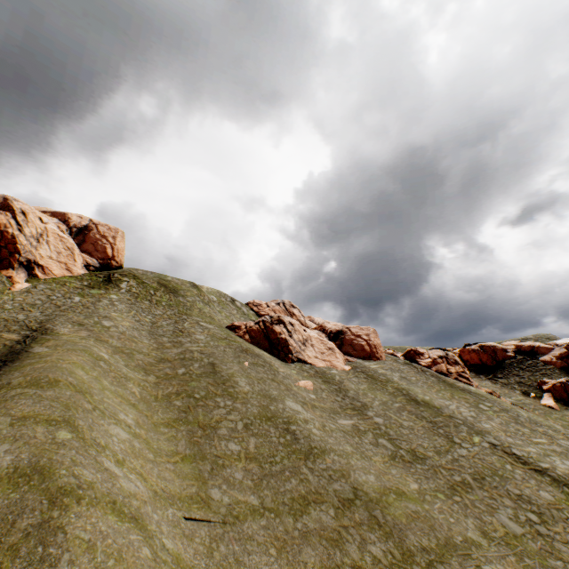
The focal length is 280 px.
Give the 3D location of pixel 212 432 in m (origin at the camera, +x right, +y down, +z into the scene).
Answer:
(-4.82, 9.96, 19.14)

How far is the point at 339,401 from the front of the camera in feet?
95.7

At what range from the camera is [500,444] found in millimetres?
24859

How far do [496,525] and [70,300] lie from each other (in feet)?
145

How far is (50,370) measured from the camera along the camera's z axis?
16.0m

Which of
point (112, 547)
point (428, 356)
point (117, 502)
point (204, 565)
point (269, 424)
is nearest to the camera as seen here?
point (112, 547)

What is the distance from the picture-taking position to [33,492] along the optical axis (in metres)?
9.10

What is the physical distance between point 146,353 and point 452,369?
138 ft

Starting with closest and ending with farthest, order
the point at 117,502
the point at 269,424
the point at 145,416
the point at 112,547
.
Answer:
the point at 112,547 → the point at 117,502 → the point at 145,416 → the point at 269,424

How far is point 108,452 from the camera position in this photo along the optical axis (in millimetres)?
12727

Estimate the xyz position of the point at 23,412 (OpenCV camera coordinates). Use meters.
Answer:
(-11.29, 5.52, 12.31)

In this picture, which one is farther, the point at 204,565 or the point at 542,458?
the point at 542,458

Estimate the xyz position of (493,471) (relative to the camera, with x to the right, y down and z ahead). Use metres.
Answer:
(15.96, 14.27, 21.69)

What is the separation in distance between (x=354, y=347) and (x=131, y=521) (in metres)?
38.7

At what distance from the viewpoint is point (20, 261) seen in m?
36.5

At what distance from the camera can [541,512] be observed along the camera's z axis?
18438 millimetres

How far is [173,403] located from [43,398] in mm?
9242

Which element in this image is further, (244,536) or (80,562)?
(244,536)

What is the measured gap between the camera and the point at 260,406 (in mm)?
23156

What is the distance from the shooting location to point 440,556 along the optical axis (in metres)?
14.3

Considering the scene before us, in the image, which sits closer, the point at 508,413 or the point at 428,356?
the point at 508,413

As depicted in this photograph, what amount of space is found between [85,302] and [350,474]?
3477 centimetres

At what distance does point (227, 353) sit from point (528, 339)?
196ft
